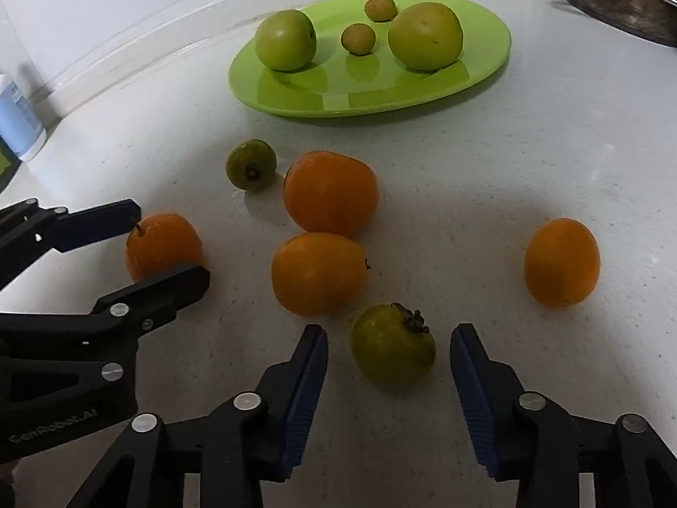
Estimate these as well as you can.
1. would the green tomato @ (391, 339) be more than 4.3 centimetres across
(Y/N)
N
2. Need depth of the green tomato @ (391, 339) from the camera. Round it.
Its depth is about 11 centimetres.
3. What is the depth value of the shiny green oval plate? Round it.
I'd say 23 centimetres.
